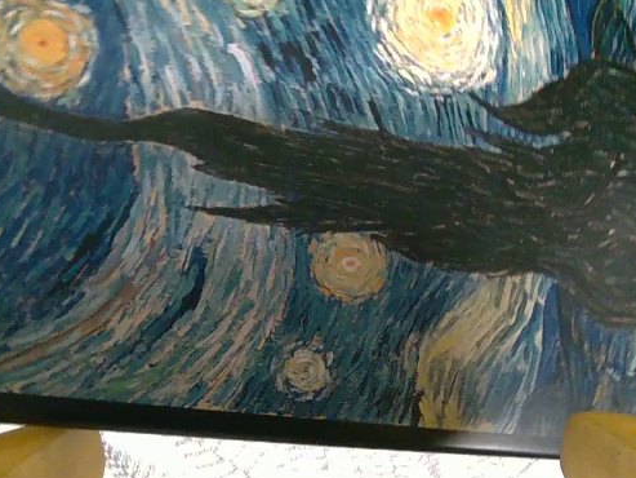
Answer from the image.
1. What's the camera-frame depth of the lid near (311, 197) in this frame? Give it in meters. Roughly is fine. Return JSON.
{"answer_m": 0.09}
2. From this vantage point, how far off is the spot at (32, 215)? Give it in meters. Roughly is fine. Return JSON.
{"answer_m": 0.08}
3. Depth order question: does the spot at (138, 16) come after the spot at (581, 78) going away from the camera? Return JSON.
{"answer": false}
